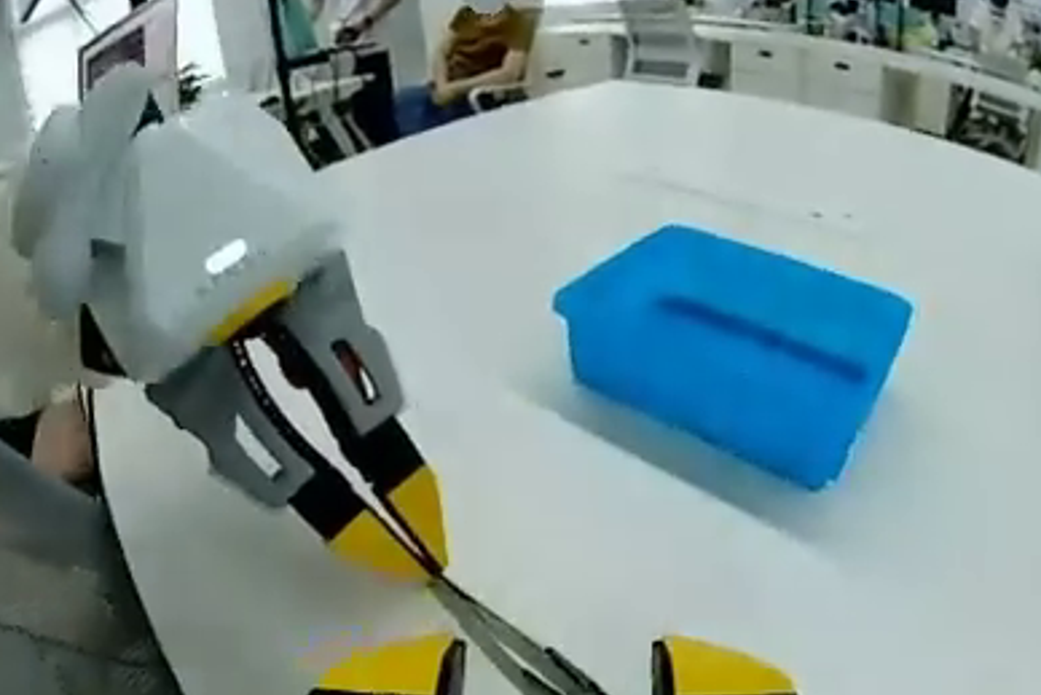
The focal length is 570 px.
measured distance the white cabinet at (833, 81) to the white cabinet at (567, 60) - 65.9 in
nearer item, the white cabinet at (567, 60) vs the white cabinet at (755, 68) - the white cabinet at (755, 68)
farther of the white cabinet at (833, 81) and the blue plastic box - the white cabinet
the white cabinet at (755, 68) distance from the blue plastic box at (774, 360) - 102.4 in
